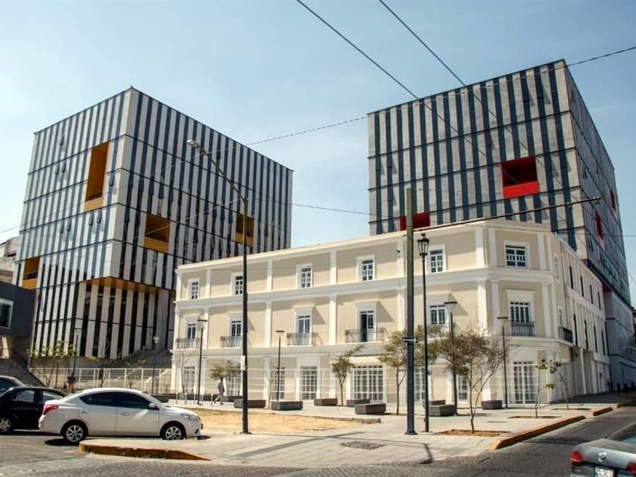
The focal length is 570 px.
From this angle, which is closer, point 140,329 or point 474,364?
point 474,364

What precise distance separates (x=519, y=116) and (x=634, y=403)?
32.0 meters

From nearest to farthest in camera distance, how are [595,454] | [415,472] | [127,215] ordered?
[595,454] < [415,472] < [127,215]

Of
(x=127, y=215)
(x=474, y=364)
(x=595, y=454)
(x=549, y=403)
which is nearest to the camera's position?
(x=595, y=454)

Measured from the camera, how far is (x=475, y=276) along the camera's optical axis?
3489cm

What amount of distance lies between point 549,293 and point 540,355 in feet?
13.2

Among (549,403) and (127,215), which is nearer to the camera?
(549,403)

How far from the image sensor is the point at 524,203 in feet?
185

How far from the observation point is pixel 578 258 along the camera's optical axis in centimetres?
4738

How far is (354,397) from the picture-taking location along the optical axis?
37.3 metres

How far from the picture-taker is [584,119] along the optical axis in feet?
200

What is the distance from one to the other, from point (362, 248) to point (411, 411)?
24.1 m

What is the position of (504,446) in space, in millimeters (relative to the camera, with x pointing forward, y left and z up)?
(13184, -4337, -4849)

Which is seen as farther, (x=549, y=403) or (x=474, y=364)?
(x=549, y=403)

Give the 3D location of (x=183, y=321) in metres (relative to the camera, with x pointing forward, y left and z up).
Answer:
(46.39, 11.08, -6.83)

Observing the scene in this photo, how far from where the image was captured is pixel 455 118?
6104 cm

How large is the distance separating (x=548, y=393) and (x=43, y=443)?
28.4 meters

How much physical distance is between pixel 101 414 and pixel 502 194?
50.3 meters

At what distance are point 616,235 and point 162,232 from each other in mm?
54213

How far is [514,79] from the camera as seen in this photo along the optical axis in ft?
191

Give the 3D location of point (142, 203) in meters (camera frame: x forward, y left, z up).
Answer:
(60.20, 18.75, 3.69)

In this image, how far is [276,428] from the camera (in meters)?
18.4

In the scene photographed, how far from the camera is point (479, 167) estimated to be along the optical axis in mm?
58984
